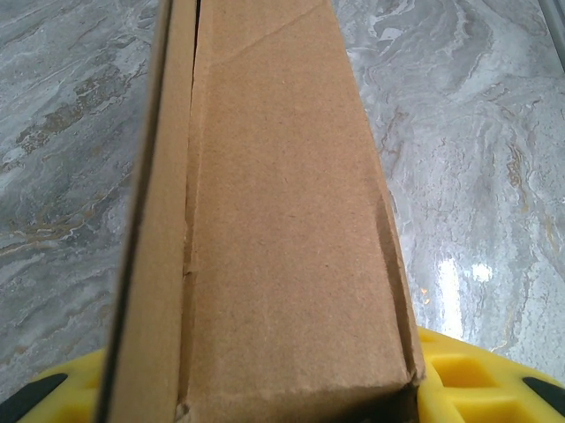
> Out of the box at (282,220) and the spot at (512,48), which is closer in?
The box at (282,220)
> Order the spot at (353,20) and the spot at (109,286) by distance to the camera: which is closest?
The spot at (109,286)
> Quick check: how far is the spot at (512,48) from the box at (282,220)?
474 mm
> What's the range from the camera to the spot at (409,224)?
275 mm
> Work out how much farther the spot at (135,98) lies from the camera than the spot at (426,361) does.
257 mm
> Is the spot at (497,162) at less than 500 mm from the camera?
Yes
> How far is the spot at (497,162) to the spot at (109,286)?
337 mm
